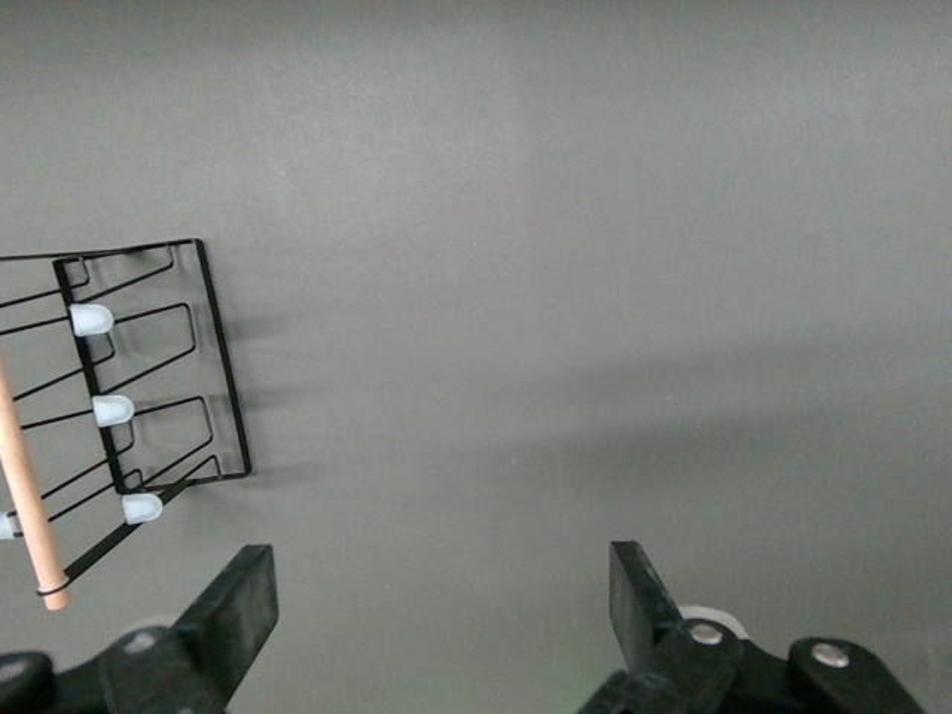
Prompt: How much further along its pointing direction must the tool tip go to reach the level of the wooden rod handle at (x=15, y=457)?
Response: 20.7 cm

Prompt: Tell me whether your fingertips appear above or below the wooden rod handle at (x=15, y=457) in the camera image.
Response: below

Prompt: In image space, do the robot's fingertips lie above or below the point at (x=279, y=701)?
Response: above

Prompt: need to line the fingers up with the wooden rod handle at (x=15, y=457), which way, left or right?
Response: left

